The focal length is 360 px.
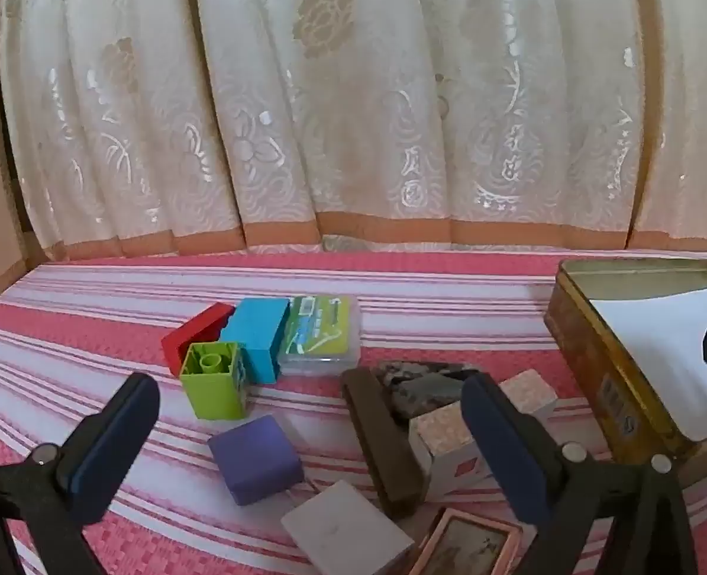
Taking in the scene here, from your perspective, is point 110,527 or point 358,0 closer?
point 110,527

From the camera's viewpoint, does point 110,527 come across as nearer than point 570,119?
Yes

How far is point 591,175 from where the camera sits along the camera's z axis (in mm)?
364

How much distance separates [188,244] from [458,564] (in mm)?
437

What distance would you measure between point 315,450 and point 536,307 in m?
0.23

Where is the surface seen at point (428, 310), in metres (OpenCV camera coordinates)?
(0.066, 0.020, 0.312)

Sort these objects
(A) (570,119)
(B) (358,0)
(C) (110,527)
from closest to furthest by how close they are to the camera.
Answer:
1. (C) (110,527)
2. (B) (358,0)
3. (A) (570,119)

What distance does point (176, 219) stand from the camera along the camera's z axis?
1.334 feet

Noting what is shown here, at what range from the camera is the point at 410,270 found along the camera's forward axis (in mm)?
377

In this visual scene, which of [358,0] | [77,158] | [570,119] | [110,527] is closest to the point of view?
[110,527]

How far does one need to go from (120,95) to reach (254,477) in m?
0.44

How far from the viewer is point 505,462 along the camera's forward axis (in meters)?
0.08

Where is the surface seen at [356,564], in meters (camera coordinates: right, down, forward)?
(0.005, 0.110, 0.114)

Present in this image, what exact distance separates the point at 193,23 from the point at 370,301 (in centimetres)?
34.6

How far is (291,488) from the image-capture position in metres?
0.17

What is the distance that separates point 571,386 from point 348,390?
6.28 inches

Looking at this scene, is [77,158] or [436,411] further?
[77,158]

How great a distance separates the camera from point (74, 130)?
13.15 inches

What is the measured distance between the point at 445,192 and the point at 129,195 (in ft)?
1.28

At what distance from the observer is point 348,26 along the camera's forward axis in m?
0.29

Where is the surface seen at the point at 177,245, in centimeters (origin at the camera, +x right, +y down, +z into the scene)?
(-22.6, -5.4, 42.7)

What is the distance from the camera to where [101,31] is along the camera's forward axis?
273 mm

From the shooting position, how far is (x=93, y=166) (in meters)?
0.36
